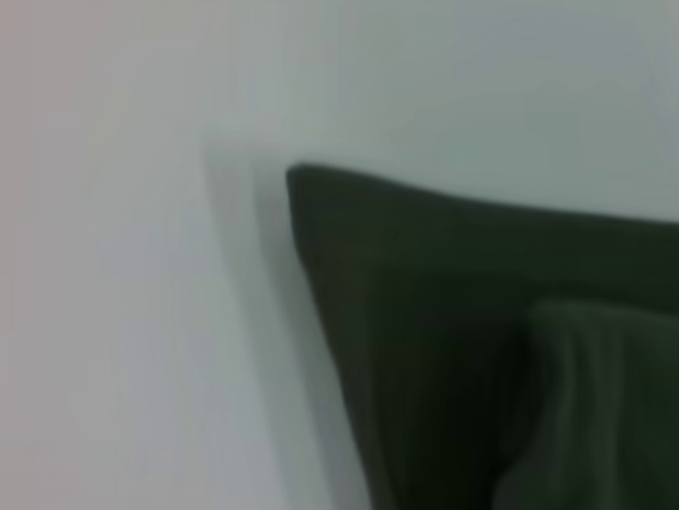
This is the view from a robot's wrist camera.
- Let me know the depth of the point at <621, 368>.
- 0.237 m, roughly.
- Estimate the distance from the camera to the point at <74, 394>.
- Estimated at 0.191 m.
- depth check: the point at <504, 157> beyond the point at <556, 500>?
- yep
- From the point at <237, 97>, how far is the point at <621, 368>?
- Around 0.106 m, point to point.
